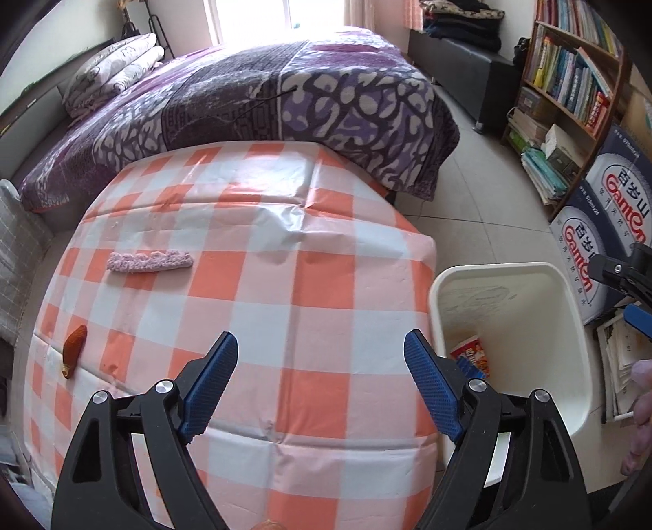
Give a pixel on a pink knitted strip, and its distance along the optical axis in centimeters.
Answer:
(149, 259), 24.8 centimeters

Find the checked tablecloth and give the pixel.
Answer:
(253, 294)

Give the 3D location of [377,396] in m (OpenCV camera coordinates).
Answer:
(0.045, 0.101, 0.179)

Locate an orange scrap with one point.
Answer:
[75,347]

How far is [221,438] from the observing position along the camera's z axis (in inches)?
6.49

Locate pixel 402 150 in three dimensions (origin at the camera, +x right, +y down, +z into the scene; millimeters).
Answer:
(134, -197, 367)

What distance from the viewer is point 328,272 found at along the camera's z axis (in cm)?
23.7

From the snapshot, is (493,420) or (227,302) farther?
(227,302)

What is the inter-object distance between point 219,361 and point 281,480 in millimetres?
143

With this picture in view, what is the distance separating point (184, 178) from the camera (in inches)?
12.83

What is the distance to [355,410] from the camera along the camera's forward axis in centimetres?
17.5

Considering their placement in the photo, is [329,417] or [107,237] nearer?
[329,417]

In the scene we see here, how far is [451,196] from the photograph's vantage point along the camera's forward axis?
0.650 meters

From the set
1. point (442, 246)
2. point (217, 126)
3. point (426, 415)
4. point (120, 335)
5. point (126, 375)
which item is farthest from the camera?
point (442, 246)

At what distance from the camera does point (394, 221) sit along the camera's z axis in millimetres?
302

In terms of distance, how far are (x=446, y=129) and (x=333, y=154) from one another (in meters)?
0.237

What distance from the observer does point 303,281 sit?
0.764 ft

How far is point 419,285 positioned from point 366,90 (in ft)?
1.102

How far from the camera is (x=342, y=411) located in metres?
0.176

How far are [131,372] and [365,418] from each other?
0.236 metres
